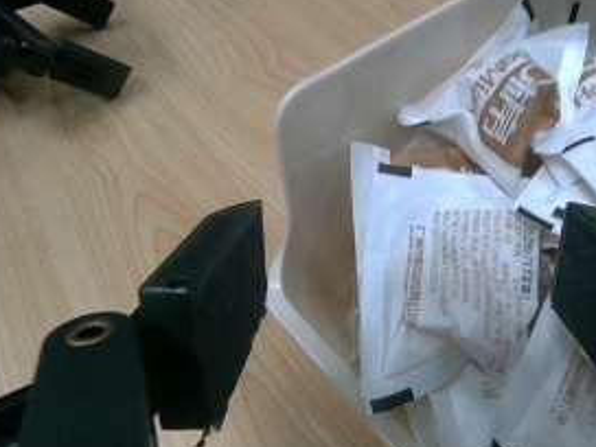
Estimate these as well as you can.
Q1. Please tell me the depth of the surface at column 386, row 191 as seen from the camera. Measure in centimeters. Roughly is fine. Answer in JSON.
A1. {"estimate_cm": 13}

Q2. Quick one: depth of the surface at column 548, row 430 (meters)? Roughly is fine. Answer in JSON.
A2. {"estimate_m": 0.10}

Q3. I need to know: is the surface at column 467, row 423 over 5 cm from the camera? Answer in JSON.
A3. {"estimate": true}

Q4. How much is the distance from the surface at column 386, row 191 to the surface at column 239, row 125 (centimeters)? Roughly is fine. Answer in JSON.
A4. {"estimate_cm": 17}

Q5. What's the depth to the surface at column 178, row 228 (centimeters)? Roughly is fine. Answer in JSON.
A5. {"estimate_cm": 24}

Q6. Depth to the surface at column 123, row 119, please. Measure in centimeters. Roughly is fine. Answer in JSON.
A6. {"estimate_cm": 30}

